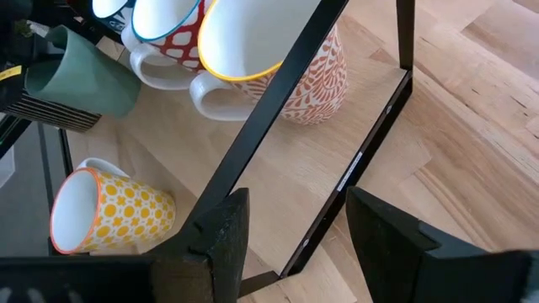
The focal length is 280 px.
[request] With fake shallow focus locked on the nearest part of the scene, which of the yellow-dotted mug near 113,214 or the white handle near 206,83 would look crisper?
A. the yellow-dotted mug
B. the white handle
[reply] B. the white handle
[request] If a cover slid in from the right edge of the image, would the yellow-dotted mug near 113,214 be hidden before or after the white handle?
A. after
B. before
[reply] A. after
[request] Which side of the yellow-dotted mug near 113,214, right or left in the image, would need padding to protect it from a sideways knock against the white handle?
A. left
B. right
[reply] B. right
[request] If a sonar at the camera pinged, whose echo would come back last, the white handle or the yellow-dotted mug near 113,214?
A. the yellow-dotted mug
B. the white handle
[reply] A. the yellow-dotted mug
